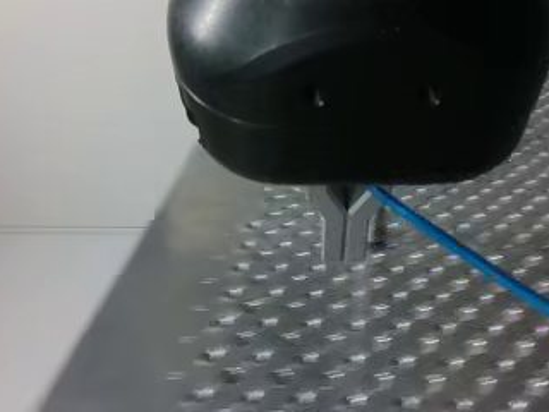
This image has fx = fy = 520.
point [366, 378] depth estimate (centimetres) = 21
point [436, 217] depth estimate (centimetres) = 30
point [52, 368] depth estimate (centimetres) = 111
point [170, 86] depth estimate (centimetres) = 126
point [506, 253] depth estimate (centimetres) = 27
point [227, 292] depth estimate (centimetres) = 26
